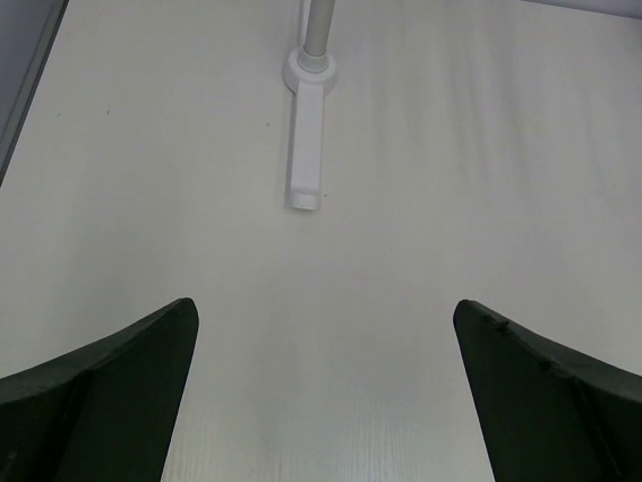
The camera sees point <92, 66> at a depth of 50 cm.
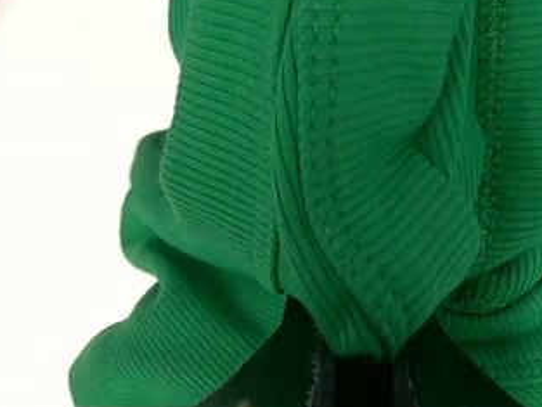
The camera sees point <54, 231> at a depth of 41 cm.
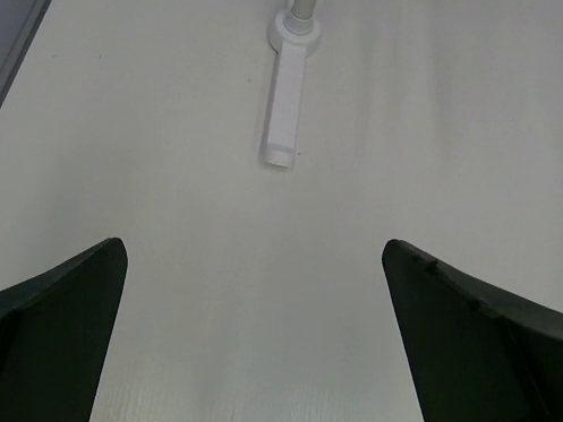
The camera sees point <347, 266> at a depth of 43 cm.
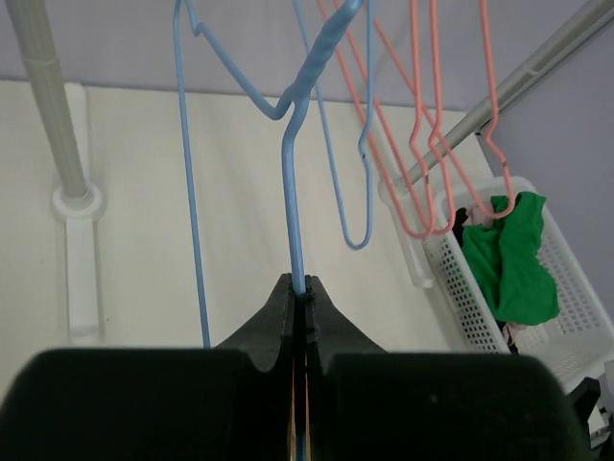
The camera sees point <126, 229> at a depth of 50 cm.
